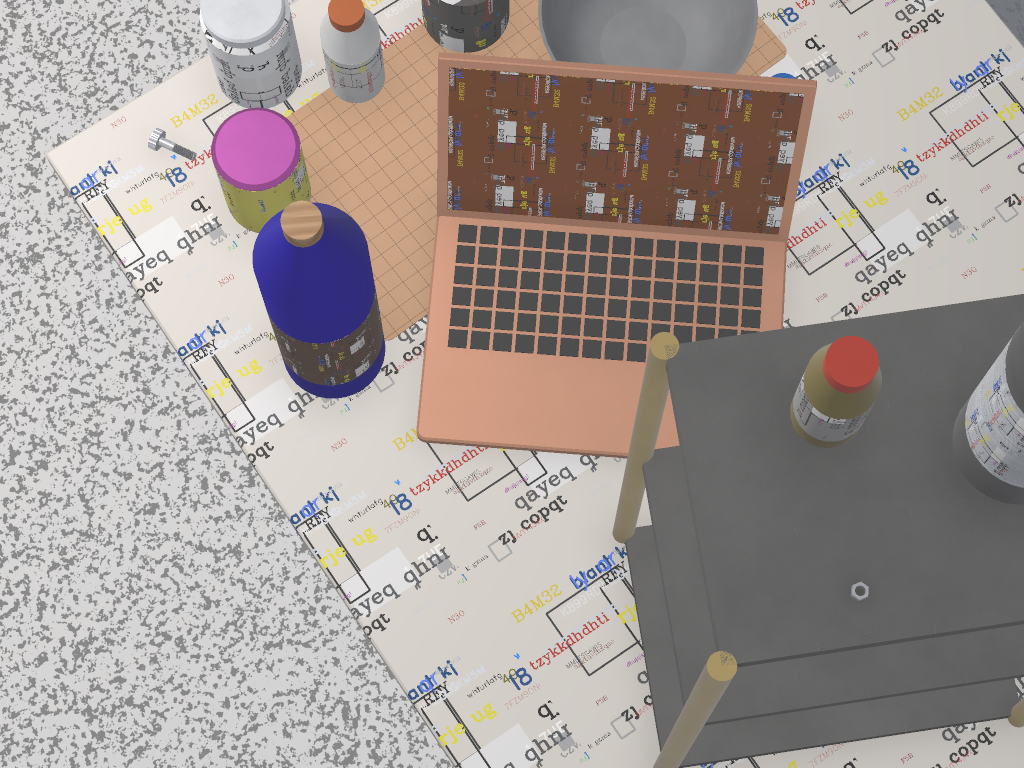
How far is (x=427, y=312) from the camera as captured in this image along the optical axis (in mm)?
1918

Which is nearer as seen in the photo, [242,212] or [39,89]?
[242,212]

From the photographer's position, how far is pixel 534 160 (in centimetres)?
186.8

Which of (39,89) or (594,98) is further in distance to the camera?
(39,89)

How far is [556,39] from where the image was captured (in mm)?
1951

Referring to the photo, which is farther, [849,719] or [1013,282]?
[1013,282]

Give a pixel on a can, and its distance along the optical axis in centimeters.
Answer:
(259,165), 183.8 centimeters

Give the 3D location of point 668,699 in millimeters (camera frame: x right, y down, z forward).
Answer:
(127, 255, 1810)

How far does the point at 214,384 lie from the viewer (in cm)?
190.1

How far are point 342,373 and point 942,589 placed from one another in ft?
2.152

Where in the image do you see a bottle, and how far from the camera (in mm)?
[836,392], 1263 mm

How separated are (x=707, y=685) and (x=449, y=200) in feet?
2.258

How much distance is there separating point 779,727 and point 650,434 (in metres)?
0.385

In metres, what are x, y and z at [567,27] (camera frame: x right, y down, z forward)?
(0.049, -0.314, 1.969)

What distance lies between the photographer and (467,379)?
1.889 m

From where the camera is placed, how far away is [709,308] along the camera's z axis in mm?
1906

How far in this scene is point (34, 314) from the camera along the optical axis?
2.606 meters

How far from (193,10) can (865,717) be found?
1342mm

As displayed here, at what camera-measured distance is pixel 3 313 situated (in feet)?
8.550
